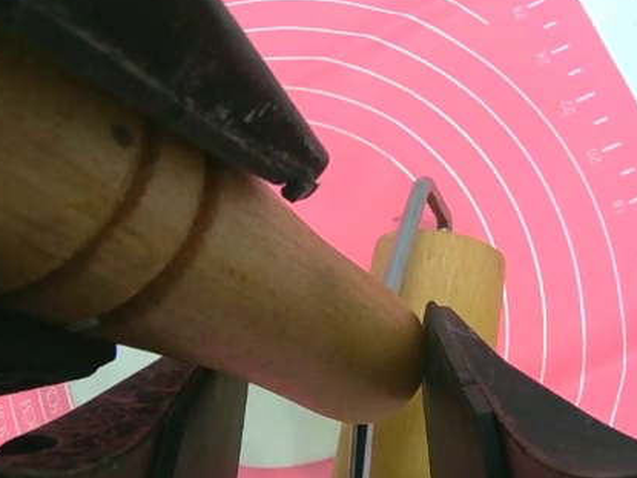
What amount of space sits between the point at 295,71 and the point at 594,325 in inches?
5.39

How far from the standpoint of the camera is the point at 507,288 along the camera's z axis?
0.717ft

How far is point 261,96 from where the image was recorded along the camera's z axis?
0.208 ft

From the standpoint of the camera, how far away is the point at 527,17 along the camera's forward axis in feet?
0.756

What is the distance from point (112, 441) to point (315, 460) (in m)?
0.154

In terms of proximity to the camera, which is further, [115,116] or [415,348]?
[415,348]

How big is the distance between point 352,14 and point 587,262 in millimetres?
122

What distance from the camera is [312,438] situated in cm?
22.3

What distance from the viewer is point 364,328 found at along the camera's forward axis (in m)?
0.108

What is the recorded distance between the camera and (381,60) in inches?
9.43

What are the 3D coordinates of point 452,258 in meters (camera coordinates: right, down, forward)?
(0.036, 0.005, 0.176)

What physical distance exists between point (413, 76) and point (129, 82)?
7.76 inches

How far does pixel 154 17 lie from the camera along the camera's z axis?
48 millimetres

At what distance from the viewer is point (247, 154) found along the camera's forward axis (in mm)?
68

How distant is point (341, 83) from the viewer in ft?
0.792

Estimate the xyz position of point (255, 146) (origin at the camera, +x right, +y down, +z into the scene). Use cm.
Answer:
(-0.6, -0.9, 6.8)

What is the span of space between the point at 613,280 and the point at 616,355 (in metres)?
0.024

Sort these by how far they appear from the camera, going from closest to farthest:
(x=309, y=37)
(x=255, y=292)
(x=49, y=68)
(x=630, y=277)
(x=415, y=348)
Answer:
1. (x=49, y=68)
2. (x=255, y=292)
3. (x=415, y=348)
4. (x=630, y=277)
5. (x=309, y=37)

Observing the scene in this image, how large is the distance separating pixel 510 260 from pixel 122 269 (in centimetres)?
17.7

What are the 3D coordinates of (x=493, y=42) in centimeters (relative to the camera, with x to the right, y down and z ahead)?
(6.2, -7.0, 23.2)

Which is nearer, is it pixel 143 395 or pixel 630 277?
pixel 143 395

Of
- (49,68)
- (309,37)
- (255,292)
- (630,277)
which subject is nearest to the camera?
(49,68)

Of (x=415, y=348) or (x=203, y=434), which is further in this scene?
(x=415, y=348)
